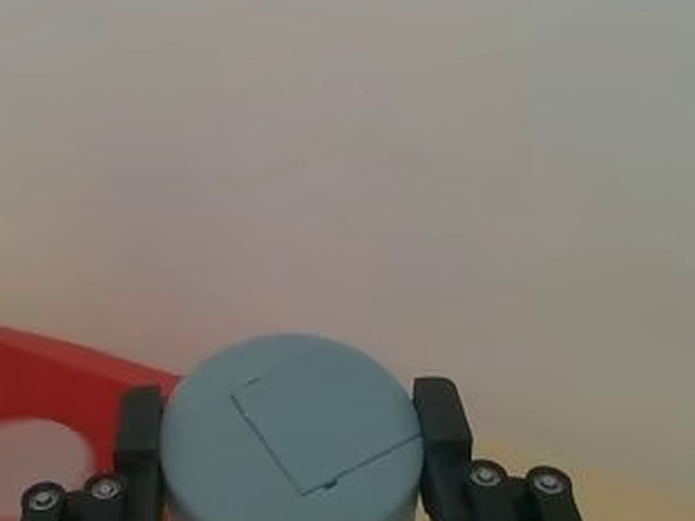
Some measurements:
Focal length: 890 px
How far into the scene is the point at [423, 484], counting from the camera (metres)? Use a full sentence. The estimated depth of the point at [423, 484] from the camera is 0.158 metres.
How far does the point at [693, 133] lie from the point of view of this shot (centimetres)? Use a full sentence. From the viewpoint of this photo, the point at [693, 133] is 34.8 centimetres away.
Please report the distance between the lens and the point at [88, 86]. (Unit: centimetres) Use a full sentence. From the lens, the point at [88, 86] is about 41.9 centimetres away.
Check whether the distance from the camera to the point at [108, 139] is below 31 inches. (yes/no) yes
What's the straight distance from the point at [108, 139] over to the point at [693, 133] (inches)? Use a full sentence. The Euclidean distance from the point at [108, 139] to the point at [693, 133] measures 10.3 inches.
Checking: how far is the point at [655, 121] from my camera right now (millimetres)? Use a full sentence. Measured from the camera, the point at [655, 121] is 350 millimetres away.
